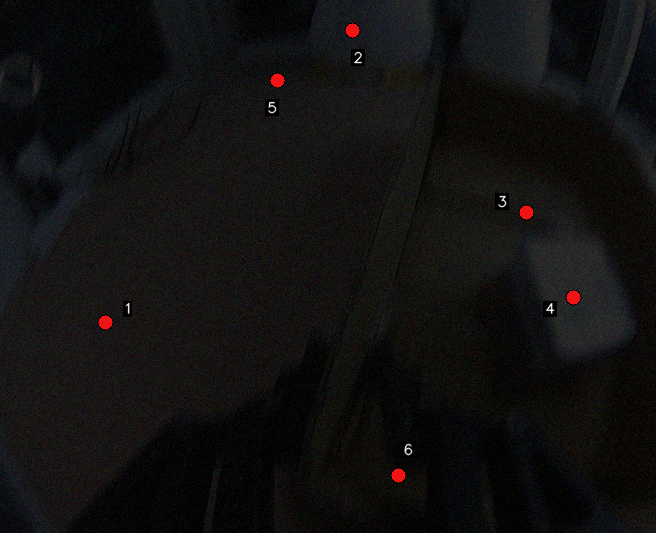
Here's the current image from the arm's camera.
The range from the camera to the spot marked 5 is 0.337 m.
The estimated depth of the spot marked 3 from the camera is 0.165 m.
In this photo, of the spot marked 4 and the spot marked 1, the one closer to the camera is the spot marked 4.
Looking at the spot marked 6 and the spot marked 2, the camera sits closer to the spot marked 6.
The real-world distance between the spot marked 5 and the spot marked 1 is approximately 0.354 m.
